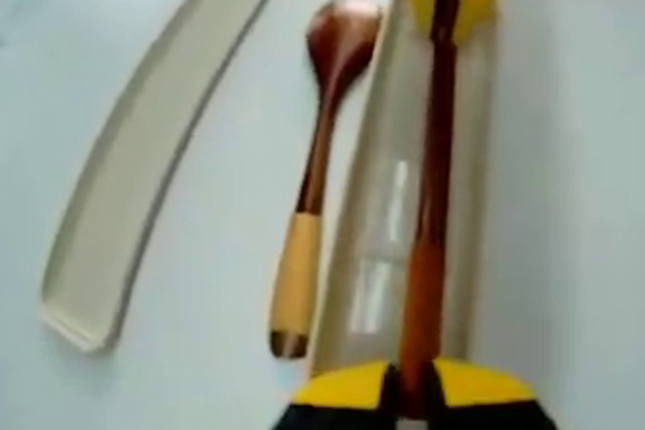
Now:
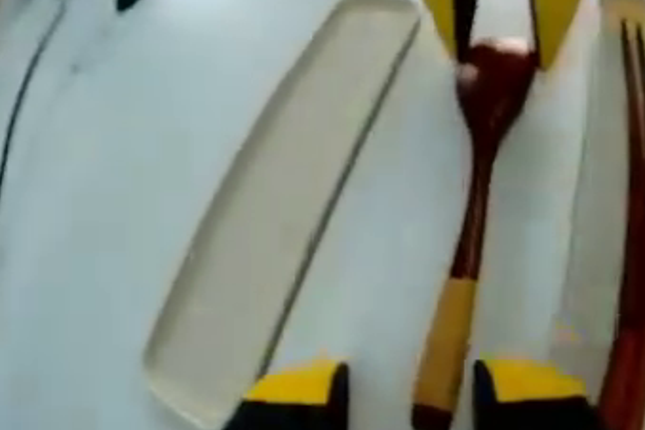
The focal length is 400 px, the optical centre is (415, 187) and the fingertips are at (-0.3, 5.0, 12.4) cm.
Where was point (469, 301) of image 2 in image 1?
[315, 235]
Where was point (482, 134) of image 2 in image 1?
[327, 80]
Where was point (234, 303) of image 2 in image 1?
[107, 235]
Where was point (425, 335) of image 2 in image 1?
[277, 265]
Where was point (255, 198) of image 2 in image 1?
[125, 147]
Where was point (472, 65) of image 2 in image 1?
[322, 18]
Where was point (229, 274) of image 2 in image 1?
[103, 211]
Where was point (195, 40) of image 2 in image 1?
[93, 11]
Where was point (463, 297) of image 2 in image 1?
[309, 232]
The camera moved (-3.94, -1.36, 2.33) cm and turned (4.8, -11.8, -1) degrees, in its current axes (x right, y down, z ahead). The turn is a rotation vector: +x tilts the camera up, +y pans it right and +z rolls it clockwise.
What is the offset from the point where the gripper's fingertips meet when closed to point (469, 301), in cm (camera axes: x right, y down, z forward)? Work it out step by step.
Same point in image 1: (315, 235)
Lens distortion: too large to triangulate
Depth ≈ 13.3 cm
Right of the camera = (x − centre x) × depth ÷ focal length = (469 − 415) × 13.3 ÷ 400 = 1.8 cm
Down from the camera = (y − centre y) × depth ÷ focal length = (301 − 187) × 13.3 ÷ 400 = 3.8 cm
From the fingertips = (right, down, depth) − fingertips = (1.8, 3.8, 13.3) − (-0.3, 5.0, 12.4) = (2.1, -1.2, 0.9) cm
Would the fingertips close on that exact spot? maybe
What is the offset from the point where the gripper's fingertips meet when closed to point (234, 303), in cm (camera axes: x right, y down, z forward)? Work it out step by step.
Same point in image 1: (107, 235)
Lens distortion: large, but it has little effect on this depth
With the camera's turn undone = (107, 235) rotated by (-4.8, 11.8, 1) degrees = (218, 257)
Disparity in y = 257 − 303 = -46 px
Pixels from centre = 257 − 187 = 70 px
Depth = (focal length × move down − pixels from centre × move ahead) ÷ disparity = (400 × (-1.36) − 70 × 2.33) ÷ (-46) = (-544 − 163.1) ÷ (-46) = -707.1 ÷ (-46) = 15.4 cm
Right of the camera ≈ -7.8 cm
Down from the camera ≈ 5.0 cm
From the fingertips = (right, down, depth) − fingertips = (-7.8, 5.0, 15.4) − (-0.3, 5.0, 12.4) = (-7.5, 0.0, 3.0) cm
Would the fingertips close on that exact spot? no
